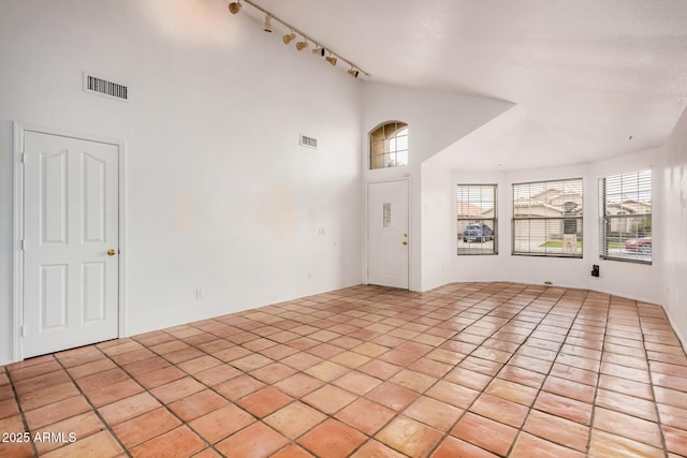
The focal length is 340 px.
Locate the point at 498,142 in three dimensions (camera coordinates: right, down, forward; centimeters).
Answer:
(265, -149, 576)

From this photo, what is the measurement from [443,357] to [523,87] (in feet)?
10.8

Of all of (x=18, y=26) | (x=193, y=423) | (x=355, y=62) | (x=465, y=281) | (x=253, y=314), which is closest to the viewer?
(x=193, y=423)

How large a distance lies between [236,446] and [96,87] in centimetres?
358

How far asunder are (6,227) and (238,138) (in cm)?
255

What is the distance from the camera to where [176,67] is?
3.95 m

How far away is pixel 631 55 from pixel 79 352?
542 centimetres

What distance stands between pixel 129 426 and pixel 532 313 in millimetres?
4639

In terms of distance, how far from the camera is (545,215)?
21.9 feet

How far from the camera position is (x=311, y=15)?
13.5 ft

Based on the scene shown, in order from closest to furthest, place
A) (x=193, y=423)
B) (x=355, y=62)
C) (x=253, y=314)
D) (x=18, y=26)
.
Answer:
(x=193, y=423)
(x=18, y=26)
(x=253, y=314)
(x=355, y=62)

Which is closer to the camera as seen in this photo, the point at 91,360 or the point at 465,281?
the point at 91,360

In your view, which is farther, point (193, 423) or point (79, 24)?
point (79, 24)

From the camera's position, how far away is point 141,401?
7.57ft

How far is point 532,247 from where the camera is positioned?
6824mm

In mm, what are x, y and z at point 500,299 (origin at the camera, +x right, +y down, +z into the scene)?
(2532, 1141, 5422)

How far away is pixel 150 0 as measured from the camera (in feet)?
12.0

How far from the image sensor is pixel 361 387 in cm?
249

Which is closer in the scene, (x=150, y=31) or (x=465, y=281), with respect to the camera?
(x=150, y=31)

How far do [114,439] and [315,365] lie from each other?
4.75ft

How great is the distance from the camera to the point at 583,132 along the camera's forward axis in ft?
15.6

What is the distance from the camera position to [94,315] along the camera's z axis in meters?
3.42

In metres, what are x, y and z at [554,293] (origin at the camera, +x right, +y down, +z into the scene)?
(3.70, 1.13, 5.91)
